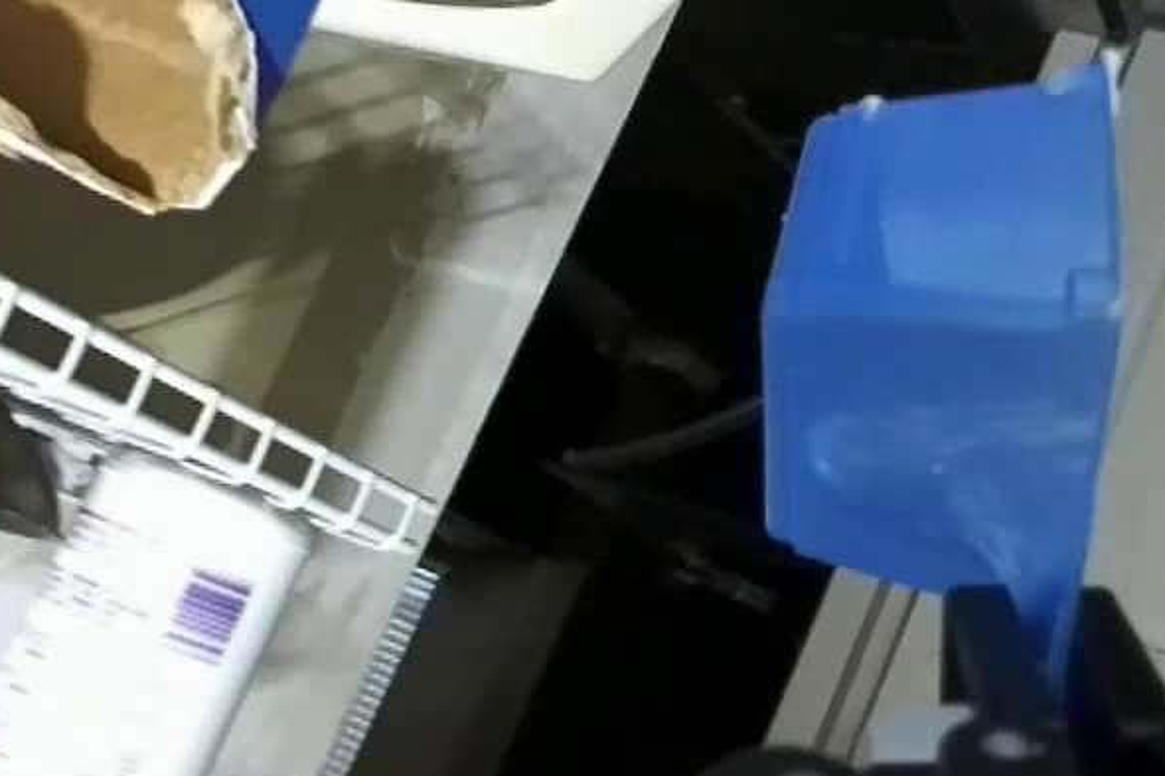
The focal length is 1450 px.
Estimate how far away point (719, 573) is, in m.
2.632
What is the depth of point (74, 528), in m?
0.521
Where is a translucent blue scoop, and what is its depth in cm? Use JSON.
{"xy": [938, 318], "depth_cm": 16.0}
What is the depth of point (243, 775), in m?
0.939
